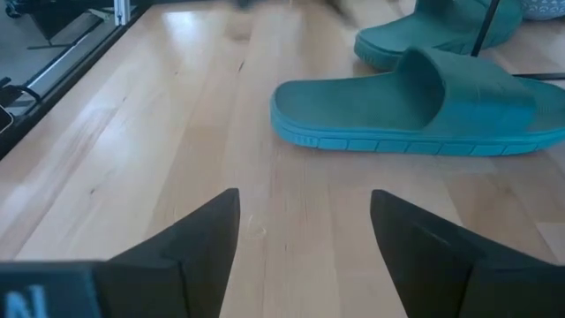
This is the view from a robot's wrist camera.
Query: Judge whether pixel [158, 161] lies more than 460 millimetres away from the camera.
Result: no
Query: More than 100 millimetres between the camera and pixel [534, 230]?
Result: yes
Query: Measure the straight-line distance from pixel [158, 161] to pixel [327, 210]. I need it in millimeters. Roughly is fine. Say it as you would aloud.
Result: one hundred seventy millimetres
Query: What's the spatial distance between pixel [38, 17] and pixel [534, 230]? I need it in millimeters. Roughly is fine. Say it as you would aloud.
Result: two thousand five hundred eighty-one millimetres
